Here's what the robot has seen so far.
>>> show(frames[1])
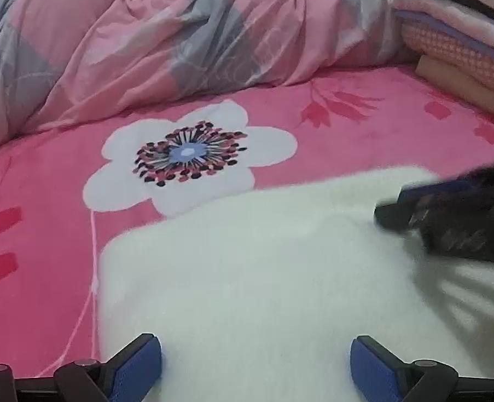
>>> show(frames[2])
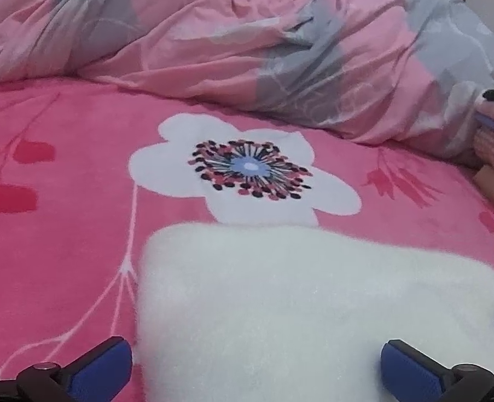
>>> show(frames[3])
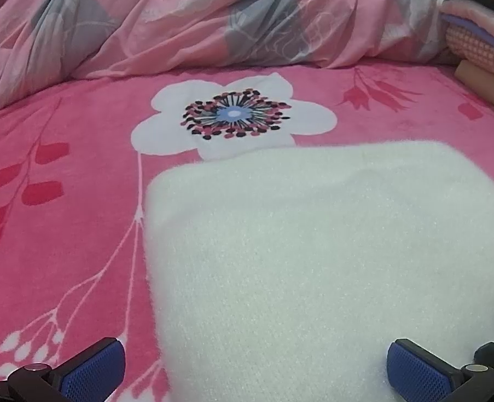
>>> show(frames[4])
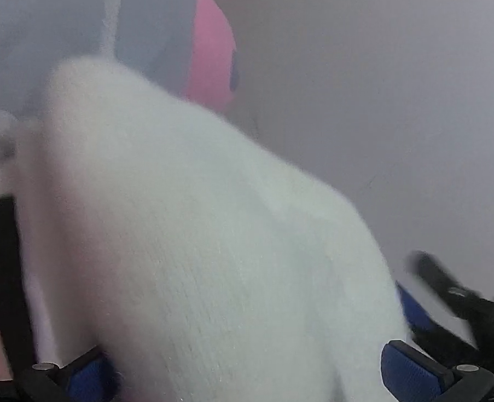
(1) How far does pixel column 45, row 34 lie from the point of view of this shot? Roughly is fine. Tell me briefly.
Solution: 18 centimetres or so.
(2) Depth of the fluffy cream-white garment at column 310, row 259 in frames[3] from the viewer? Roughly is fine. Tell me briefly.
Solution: It's roughly 18 centimetres from the lens.
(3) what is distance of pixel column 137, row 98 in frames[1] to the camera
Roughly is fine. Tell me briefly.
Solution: Roughly 53 centimetres from the viewpoint.
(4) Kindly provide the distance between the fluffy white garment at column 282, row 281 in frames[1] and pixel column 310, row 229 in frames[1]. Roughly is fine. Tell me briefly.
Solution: Roughly 5 centimetres.
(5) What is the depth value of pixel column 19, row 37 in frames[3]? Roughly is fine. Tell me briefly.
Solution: About 50 centimetres.
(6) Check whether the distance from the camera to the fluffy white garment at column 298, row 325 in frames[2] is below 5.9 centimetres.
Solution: No
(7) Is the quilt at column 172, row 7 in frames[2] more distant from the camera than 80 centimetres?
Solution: No
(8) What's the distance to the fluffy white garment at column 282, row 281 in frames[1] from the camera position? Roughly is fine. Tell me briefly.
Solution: Maybe 17 centimetres.
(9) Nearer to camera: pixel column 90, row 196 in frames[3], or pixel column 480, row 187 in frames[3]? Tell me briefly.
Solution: It looks like pixel column 480, row 187 in frames[3] is nearer.
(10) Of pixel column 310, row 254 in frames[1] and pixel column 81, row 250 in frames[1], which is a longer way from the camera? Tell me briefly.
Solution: Pixel column 81, row 250 in frames[1] is more distant.
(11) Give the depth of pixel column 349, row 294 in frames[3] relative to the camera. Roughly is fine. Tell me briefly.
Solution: 16 centimetres, roughly.
